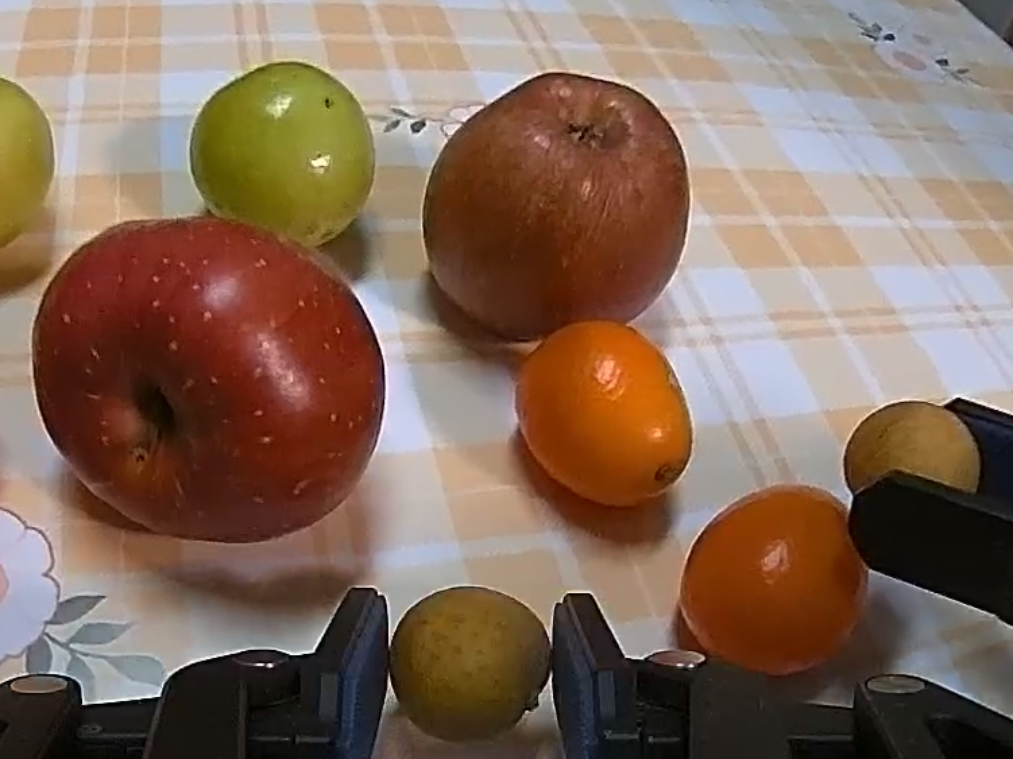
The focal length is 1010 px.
(1) The red apple near (208, 394): how wide?
Solution: 6.5 cm
(2) How far is the small brown fruit near (468, 662) from where the picture was taken?
Solution: 14.5 cm
(3) Compare the depth of the checked worktop near (823, 219) and the orange near (772, 576); which is closer to the camera?
Solution: The orange
(4) The brownish apple near (556, 204) to the orange near (772, 576), how far?
Solution: 9.2 cm
(5) Which is further off, the brownish apple near (556, 204) or the red apple near (208, 394)?
Solution: The brownish apple
